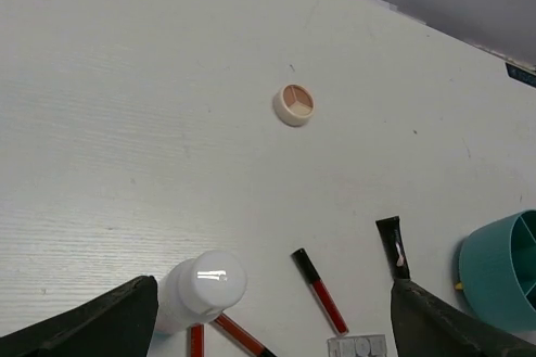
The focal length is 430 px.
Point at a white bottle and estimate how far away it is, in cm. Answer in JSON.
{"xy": [202, 287], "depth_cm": 24.9}
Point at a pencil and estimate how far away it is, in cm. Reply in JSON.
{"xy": [301, 256], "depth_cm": 45.4}
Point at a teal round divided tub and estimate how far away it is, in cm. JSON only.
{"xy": [523, 272], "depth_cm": 51.5}
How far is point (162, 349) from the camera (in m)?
0.373
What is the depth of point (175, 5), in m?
0.480
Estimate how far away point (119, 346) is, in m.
0.118
